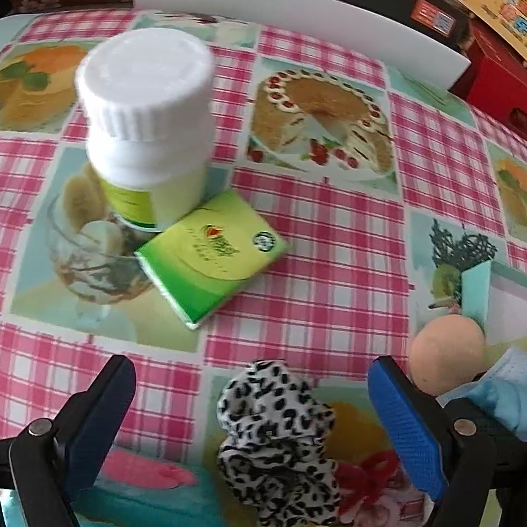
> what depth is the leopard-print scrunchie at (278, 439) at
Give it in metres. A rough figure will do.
0.13 metres
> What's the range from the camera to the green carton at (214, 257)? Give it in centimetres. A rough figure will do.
16 centimetres
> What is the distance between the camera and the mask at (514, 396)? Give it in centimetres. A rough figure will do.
9 centimetres
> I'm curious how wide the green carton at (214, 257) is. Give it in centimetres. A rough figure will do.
6 centimetres
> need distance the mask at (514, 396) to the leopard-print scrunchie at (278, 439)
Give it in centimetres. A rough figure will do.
10 centimetres
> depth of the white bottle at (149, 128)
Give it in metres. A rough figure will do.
0.10 metres
